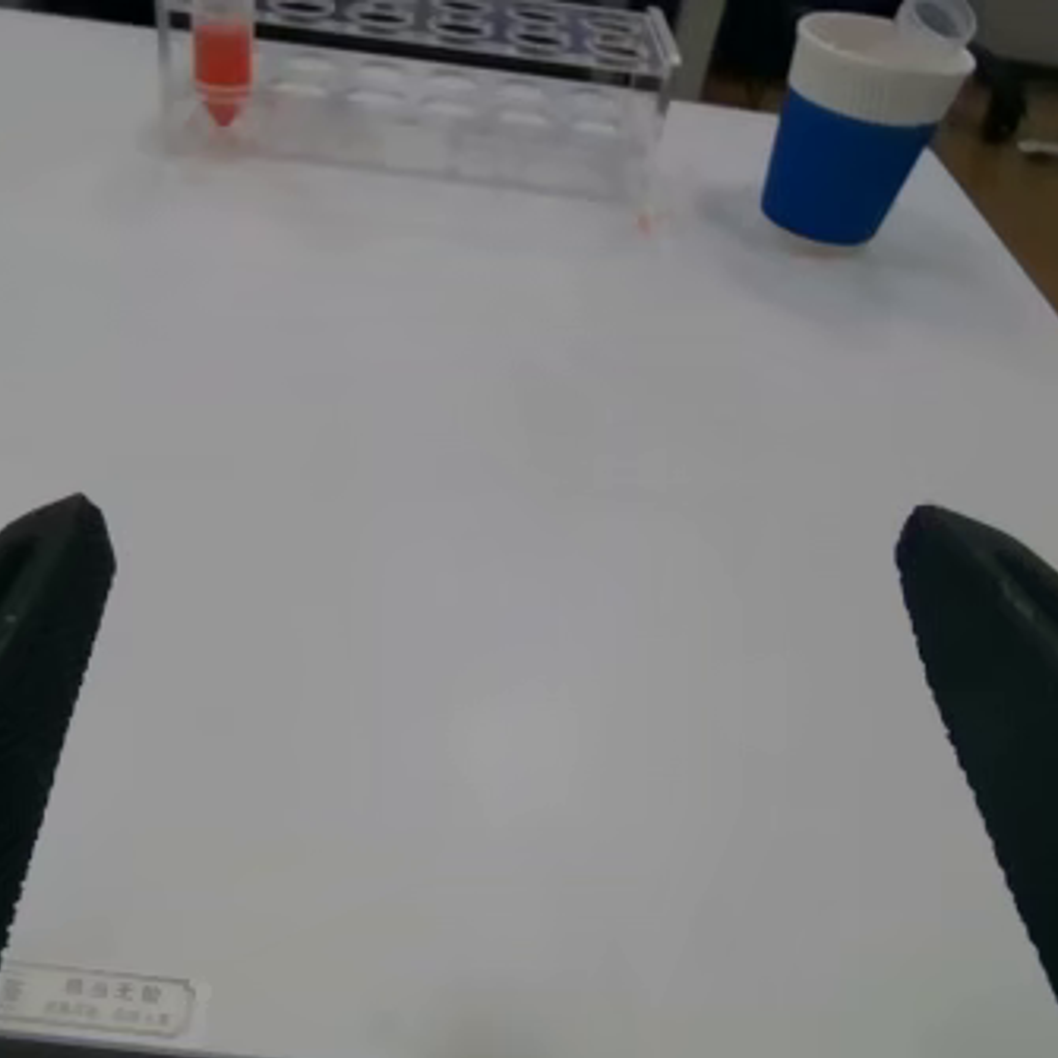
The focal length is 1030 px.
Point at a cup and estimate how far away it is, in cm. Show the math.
Location: (873, 80)
Endpoints: (784, 105), (917, 154)
Apparent span = sqrt((917 - 784)^2 + (154 - 105)^2) = 142 px
Actual span: about 6.4 cm
Depth = focal length * actual span / apparent span = 1030 * 6.4 / 142 = 46.4 cm
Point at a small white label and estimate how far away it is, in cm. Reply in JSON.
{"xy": [45, 996], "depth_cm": 21.5}
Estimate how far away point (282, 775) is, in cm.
26.0
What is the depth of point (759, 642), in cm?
31.2
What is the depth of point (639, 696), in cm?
29.2
